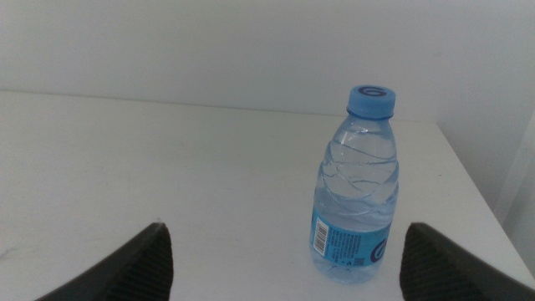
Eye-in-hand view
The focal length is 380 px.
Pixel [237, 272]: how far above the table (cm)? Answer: about 0.0 centimeters
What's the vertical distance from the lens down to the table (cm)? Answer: about 25.0 centimeters
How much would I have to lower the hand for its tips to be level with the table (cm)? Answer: about 16.5 centimeters
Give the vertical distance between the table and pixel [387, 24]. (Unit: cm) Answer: about 14.8 centimeters
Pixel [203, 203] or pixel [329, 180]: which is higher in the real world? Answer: pixel [329, 180]
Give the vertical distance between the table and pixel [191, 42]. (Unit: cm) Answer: about 9.7 centimeters
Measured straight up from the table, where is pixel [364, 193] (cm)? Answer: about 9.6 centimeters
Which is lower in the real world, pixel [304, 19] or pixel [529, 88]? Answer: pixel [529, 88]
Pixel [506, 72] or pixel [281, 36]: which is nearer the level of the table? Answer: pixel [506, 72]
